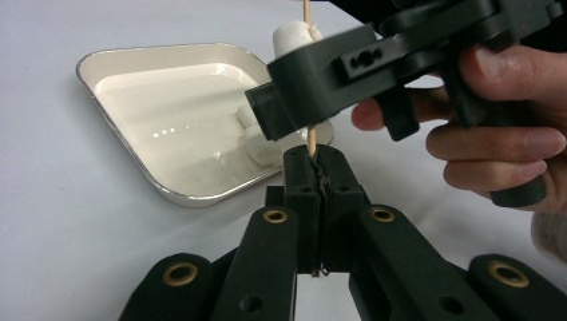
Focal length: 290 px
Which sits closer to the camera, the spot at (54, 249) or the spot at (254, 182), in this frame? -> The spot at (54, 249) is closer.
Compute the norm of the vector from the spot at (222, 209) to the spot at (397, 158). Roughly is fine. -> They're about 180 mm apart.
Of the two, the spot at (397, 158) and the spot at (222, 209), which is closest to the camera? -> The spot at (222, 209), by the look of it.
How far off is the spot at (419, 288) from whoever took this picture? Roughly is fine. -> That's 49 mm.
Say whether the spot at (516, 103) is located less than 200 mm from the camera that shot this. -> yes
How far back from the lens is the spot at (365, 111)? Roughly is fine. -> 156 mm.
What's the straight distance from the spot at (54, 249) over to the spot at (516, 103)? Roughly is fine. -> About 228 mm.
